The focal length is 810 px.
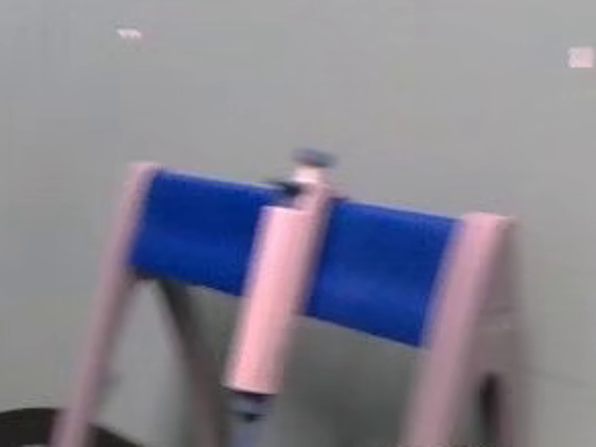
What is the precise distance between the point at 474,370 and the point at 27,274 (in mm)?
637

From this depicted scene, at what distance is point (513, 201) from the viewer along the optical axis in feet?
1.580

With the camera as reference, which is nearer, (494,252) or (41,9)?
(494,252)

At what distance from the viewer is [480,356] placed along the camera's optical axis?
389 millimetres

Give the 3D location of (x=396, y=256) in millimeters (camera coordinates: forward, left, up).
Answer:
(424, -53, -18)

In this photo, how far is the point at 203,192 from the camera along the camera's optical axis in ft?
1.762

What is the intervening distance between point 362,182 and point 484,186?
100 millimetres

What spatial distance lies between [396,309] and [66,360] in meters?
0.538

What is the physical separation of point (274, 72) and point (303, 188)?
204 millimetres

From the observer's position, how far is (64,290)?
0.855 meters

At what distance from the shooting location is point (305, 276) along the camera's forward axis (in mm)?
448

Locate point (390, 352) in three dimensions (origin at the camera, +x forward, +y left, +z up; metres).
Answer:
(0.557, -0.065, -0.090)

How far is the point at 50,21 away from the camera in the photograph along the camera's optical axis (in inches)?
33.01

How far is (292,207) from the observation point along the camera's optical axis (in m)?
0.446

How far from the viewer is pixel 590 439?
0.446 meters

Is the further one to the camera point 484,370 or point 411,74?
point 411,74

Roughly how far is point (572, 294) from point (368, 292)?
125 mm

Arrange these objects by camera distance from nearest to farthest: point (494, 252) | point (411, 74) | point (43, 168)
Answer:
point (494, 252) → point (411, 74) → point (43, 168)

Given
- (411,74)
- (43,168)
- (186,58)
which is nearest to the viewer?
(411,74)

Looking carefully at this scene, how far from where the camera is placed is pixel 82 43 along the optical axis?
801mm

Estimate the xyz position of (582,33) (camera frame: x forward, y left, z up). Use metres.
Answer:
(0.447, -0.159, 0.106)

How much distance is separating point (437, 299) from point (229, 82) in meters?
0.329

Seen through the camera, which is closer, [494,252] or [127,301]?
[494,252]
